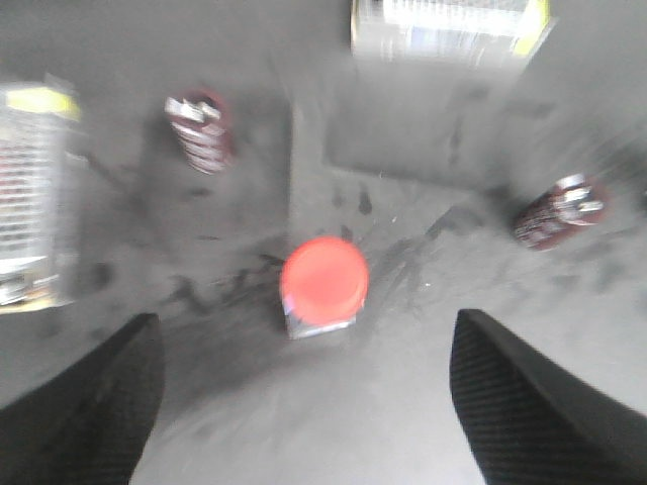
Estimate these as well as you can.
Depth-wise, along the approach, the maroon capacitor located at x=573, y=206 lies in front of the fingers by 15.2 cm.
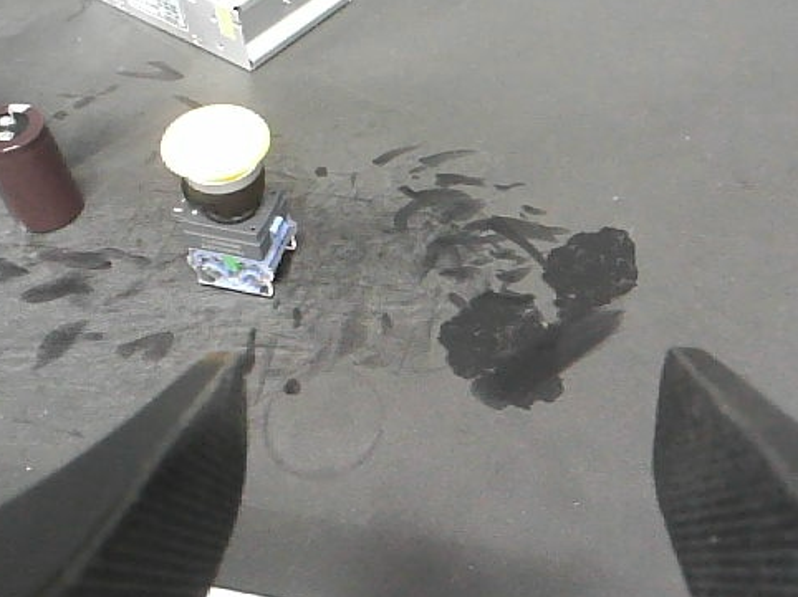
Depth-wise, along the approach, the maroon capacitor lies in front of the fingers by 22.1 cm.
